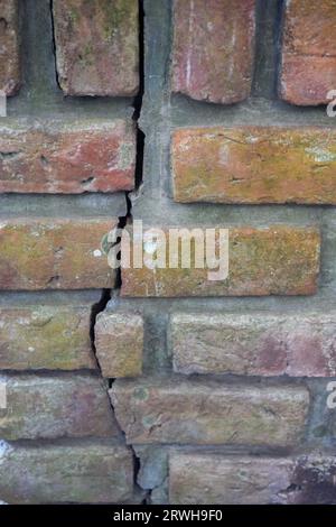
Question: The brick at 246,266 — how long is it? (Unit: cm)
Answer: 21.3 centimetres

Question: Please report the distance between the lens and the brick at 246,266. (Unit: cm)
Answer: 98.5 centimetres

